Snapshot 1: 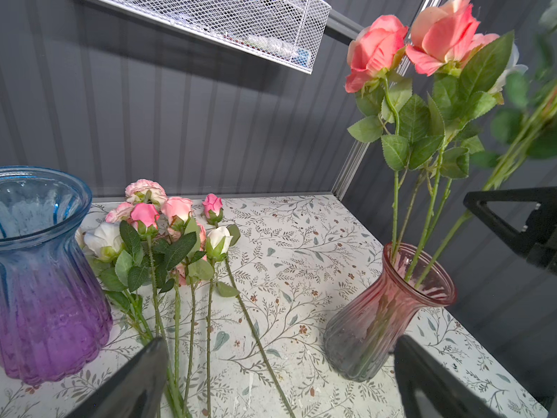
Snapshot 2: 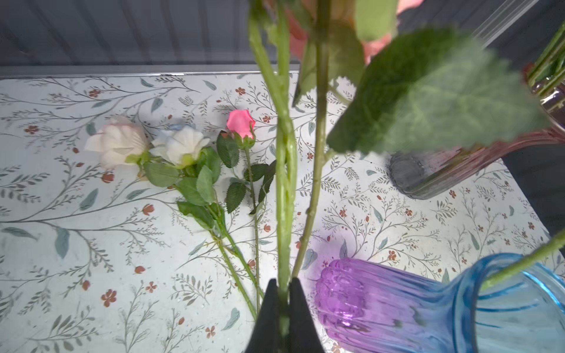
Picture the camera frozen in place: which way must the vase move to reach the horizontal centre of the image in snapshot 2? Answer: left
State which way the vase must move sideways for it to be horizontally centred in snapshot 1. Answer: right
